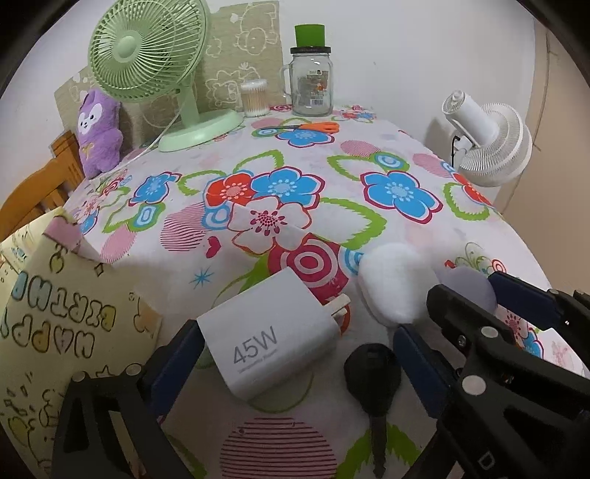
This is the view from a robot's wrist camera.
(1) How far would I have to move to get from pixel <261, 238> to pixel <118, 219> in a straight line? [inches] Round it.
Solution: 8 inches.
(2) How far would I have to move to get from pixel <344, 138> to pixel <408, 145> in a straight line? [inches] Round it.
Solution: 4 inches.
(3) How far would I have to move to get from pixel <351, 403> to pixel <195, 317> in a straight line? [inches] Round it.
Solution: 4 inches.
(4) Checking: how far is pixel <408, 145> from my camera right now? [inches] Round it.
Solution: 11 inches.
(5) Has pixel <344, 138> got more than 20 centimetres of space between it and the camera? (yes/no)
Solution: Yes.
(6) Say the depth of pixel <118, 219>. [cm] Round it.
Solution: 21 centimetres.
